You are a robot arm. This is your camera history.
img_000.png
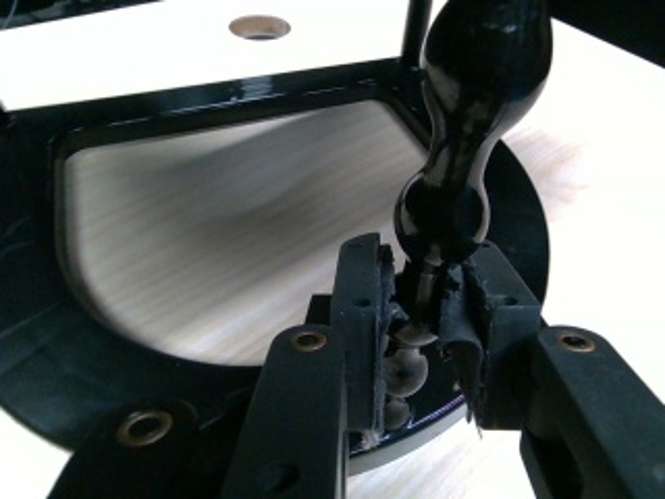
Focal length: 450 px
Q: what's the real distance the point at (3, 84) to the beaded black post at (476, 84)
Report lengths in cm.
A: Approximately 33.6 cm
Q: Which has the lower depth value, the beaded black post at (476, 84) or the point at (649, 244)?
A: The beaded black post at (476, 84)
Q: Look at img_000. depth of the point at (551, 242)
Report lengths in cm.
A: Approximately 22.0 cm
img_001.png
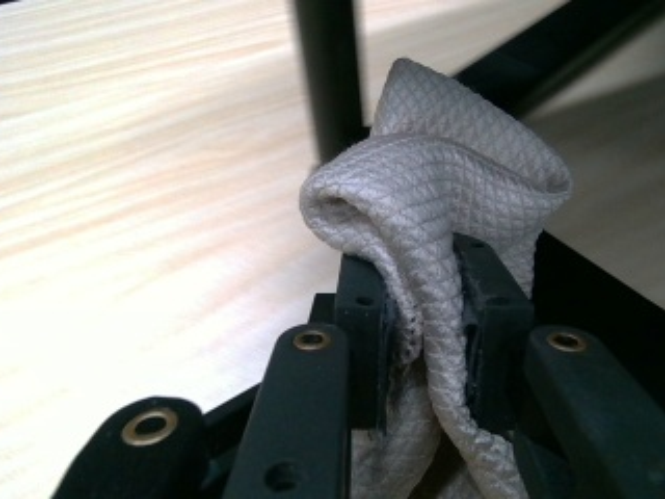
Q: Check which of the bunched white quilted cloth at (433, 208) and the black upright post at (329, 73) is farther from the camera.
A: The black upright post
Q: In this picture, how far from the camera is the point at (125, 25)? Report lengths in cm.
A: Approximately 24.9 cm
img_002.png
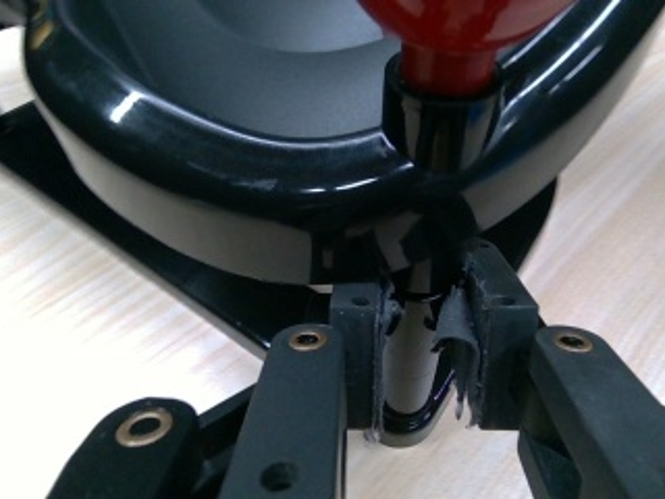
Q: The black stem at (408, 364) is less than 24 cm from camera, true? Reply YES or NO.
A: YES
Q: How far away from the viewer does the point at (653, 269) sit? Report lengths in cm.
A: Approximately 17.6 cm
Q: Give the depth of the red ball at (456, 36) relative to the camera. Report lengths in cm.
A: Approximately 4.9 cm
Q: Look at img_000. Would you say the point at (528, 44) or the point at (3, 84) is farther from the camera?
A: The point at (3, 84)
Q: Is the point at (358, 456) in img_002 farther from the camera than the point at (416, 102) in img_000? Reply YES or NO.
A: NO
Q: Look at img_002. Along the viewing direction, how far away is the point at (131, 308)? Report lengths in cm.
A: Approximately 18.5 cm
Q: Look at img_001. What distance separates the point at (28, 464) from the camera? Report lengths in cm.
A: Approximately 12.3 cm
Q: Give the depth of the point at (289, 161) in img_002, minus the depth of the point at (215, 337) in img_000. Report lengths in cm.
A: -11.3 cm
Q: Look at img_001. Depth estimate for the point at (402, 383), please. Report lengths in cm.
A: Approximately 8.8 cm
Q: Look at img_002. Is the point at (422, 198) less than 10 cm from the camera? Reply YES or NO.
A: YES
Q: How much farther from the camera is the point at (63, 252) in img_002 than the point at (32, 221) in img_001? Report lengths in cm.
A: 3.5 cm
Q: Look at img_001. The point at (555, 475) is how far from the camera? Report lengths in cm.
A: Approximately 6.3 cm
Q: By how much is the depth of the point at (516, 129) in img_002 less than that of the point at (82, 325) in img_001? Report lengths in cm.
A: 7.9 cm
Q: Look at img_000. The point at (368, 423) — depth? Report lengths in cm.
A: Approximately 8.2 cm
